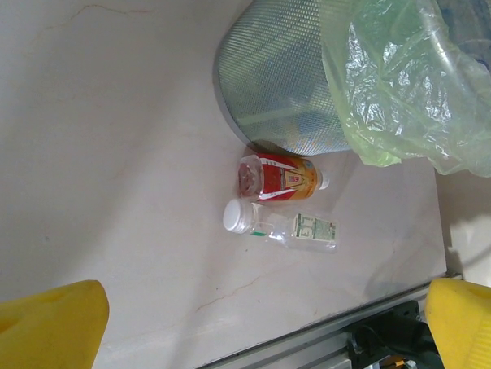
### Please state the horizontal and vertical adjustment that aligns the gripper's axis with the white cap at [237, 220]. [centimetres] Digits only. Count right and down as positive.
-2.9, +13.1

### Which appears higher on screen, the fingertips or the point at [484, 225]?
The point at [484, 225]

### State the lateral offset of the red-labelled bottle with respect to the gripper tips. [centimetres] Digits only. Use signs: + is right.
+0.6

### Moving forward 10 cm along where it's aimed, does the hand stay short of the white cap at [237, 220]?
Yes

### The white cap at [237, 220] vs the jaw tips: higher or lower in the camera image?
Higher

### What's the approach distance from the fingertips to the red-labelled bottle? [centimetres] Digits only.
27.3

